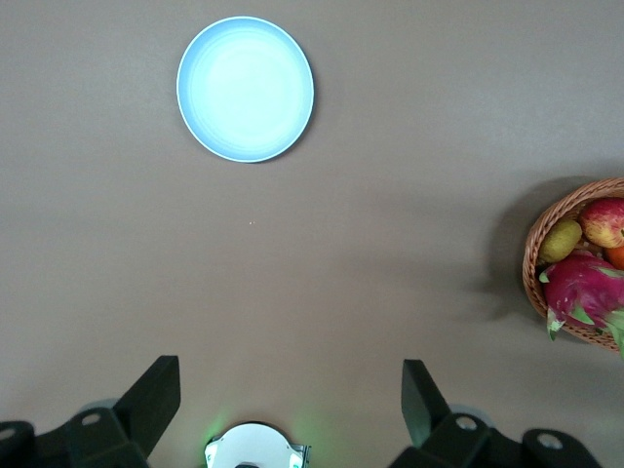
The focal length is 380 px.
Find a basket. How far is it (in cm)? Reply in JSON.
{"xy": [570, 205], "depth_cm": 53.3}
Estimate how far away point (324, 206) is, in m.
0.604
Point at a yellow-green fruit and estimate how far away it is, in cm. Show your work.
Location: (562, 238)
Endpoints: (546, 262), (574, 220)
Apparent size = sqrt((574 - 546)**2 + (262 - 220)**2) = 50 px
True size ~ 7.1 cm
Depth = focal length * true size / apparent size = 380 * 7.1 / 50 = 54.0 cm
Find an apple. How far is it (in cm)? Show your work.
Location: (601, 219)
Endpoints: (601, 199), (601, 246)
Apparent size = 246 - 199 = 47 px
True size ~ 6.8 cm
Depth = focal length * true size / apparent size = 380 * 6.8 / 47 = 55.0 cm
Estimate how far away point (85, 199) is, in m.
0.605
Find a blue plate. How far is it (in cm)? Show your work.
Location: (246, 87)
Endpoints: (177, 89), (313, 89)
Apparent size = 313 - 177 = 136 px
True size ~ 19.5 cm
Depth = focal length * true size / apparent size = 380 * 19.5 / 136 = 54.5 cm
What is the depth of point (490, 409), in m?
0.701
